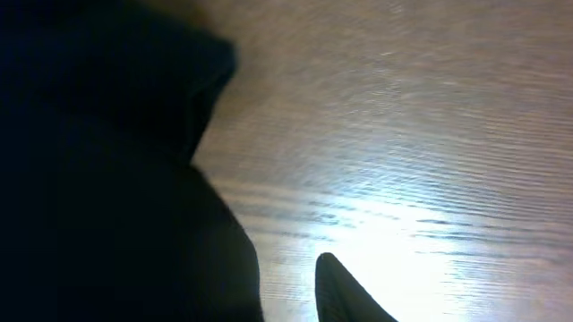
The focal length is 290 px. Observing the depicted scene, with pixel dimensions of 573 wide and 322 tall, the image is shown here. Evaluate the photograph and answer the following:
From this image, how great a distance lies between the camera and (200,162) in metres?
0.142

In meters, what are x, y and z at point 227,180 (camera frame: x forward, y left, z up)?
(0.145, 0.028, -0.010)

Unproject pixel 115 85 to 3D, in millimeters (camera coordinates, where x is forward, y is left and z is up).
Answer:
(123, 72, 32)

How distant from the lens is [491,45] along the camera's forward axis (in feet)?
0.439

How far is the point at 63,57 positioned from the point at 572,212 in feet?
0.891

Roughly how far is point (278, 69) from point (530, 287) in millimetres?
207

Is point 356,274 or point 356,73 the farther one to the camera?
point 356,274

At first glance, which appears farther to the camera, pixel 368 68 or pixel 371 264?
pixel 371 264

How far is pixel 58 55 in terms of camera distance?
0.118 m

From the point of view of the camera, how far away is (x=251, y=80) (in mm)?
131

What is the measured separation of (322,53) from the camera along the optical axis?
0.426 ft

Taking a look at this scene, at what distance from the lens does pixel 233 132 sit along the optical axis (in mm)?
138

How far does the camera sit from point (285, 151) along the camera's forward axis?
0.468 ft

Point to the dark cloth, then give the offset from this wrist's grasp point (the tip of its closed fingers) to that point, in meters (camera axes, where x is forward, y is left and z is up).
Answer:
(106,179), offset (0.019, 0.069, 0.027)

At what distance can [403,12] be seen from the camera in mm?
127

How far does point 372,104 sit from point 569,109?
0.104 meters

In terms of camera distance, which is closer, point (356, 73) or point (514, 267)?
point (356, 73)

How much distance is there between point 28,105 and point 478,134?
0.677 ft
